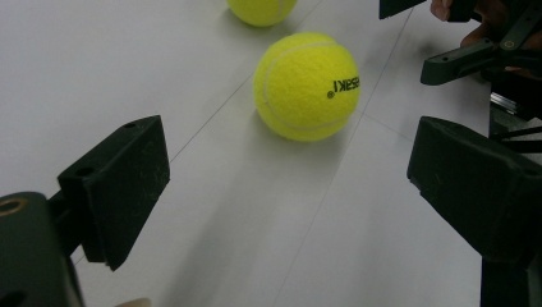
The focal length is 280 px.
Hey, how wide's the tennis ball at [306, 86] in m? -> 0.062
What distance is the tennis ball at [306, 86] from the camera at in m? -> 0.146
